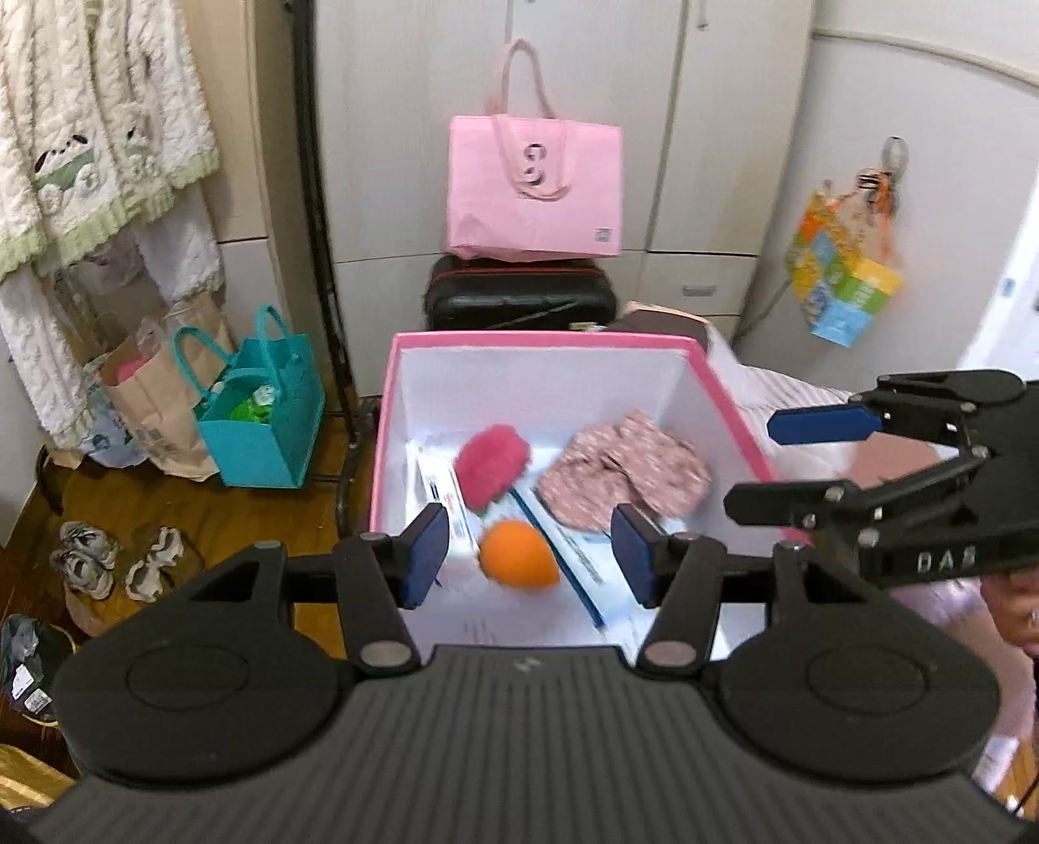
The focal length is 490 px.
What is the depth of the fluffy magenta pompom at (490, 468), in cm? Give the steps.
Actual span ≈ 4.1 cm
Opposite edges: (466, 443), (510, 488)
Span in the image = √((510 - 466)² + (488 - 443)²) = 63 px
Distance from the camera = focal length · actual span / span in the image = 490 · 4.1 / 63 = 31.9 cm
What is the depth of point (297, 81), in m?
0.506
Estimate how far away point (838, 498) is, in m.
0.133
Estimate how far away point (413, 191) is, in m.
0.864
